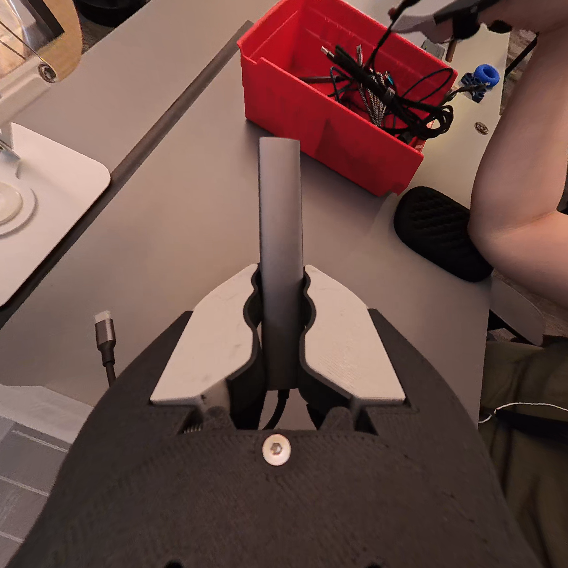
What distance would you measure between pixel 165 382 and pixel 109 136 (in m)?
0.424

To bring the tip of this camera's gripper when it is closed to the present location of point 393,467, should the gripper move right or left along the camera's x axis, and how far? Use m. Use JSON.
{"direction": "right", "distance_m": 0.022}

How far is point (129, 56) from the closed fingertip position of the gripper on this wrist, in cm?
50.8

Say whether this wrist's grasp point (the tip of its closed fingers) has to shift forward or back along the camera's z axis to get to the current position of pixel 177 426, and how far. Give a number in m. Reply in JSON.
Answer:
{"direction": "back", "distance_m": 0.086}

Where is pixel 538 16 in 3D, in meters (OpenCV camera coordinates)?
(0.261, -0.274, 0.244)

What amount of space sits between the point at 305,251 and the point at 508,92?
272.5 centimetres

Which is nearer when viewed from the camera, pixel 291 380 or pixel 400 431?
pixel 400 431

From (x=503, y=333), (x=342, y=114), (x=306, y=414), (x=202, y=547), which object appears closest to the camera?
(x=202, y=547)

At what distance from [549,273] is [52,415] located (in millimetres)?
567

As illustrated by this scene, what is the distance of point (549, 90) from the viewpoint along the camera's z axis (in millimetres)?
268

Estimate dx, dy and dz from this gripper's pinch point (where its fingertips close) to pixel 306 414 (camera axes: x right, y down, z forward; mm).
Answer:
(28, 166, 144)

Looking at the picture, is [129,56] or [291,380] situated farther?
[129,56]

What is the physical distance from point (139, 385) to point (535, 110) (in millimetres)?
463

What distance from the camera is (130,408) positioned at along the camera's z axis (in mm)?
61

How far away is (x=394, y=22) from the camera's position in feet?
0.978

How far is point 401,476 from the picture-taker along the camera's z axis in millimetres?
46

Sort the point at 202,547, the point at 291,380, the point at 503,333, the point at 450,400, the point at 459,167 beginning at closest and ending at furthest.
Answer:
the point at 202,547 → the point at 450,400 → the point at 291,380 → the point at 459,167 → the point at 503,333

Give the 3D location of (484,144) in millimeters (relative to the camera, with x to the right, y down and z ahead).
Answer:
(428, -298, 509)

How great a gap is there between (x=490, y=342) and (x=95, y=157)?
0.716 m

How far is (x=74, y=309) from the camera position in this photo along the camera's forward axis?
0.270m

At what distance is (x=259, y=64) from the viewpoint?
0.307 m

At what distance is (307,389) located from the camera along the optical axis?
7.3 cm

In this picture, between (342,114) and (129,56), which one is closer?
(342,114)

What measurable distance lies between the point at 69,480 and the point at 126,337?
0.262 m

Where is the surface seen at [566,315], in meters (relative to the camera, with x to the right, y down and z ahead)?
(1.688, 0.190, 1.424)

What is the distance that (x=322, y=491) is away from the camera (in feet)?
0.145

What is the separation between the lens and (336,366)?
0.072 meters
